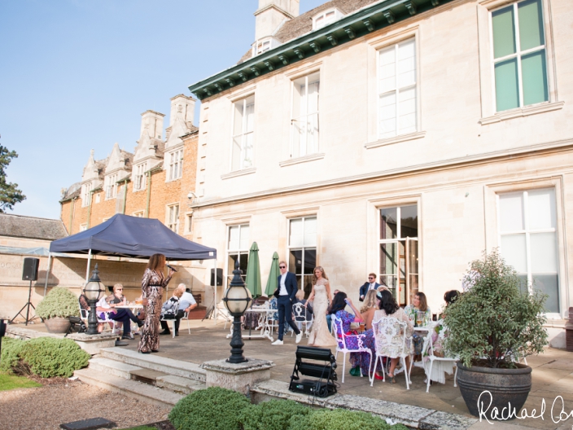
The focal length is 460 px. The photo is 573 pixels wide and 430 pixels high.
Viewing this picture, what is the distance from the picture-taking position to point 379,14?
12.5 metres

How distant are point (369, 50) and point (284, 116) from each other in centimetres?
343

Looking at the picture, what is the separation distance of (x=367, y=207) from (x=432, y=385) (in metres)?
6.84

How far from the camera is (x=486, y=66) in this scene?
34.9 ft

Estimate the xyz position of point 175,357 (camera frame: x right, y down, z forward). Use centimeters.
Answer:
(-193, 247, 801)

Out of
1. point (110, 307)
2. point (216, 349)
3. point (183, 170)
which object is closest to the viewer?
point (216, 349)

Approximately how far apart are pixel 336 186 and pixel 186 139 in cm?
1265

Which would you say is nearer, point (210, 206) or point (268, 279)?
point (268, 279)

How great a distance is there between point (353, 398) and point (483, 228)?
21.6 feet

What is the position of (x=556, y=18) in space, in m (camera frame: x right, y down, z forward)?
(5.85, -4.26, 9.70)

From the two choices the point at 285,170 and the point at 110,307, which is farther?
the point at 285,170

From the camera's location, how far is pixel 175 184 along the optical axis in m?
24.8

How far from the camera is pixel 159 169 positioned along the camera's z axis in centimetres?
2642

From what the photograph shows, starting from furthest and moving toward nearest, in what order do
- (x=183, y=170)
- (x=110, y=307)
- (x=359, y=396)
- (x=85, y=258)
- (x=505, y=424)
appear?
1. (x=183, y=170)
2. (x=85, y=258)
3. (x=110, y=307)
4. (x=359, y=396)
5. (x=505, y=424)

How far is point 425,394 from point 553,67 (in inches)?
313

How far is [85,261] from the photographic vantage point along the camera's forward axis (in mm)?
16418

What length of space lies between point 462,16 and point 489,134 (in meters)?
3.21

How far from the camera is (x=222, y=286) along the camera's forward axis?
53.6 ft

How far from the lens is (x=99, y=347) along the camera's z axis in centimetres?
929

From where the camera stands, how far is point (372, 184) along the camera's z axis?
40.3ft

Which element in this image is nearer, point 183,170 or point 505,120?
point 505,120

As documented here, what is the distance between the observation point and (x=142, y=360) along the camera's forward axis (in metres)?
7.86

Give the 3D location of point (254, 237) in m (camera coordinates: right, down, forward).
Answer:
(-1.06, 0.74, 15.19)
